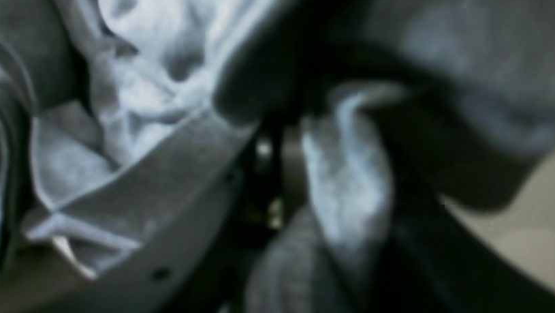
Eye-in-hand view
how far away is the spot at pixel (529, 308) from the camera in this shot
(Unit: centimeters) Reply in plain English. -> Its depth is about 4.8 cm.
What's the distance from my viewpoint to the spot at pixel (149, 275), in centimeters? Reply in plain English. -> The spot at pixel (149, 275) sits about 5.9 cm away.
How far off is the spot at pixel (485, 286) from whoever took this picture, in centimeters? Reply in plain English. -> The spot at pixel (485, 286) sits about 5.3 cm away.
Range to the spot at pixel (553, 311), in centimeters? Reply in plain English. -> The camera is 4.8 cm from the spot at pixel (553, 311).
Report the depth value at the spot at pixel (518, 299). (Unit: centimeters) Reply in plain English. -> Its depth is about 5.0 cm.
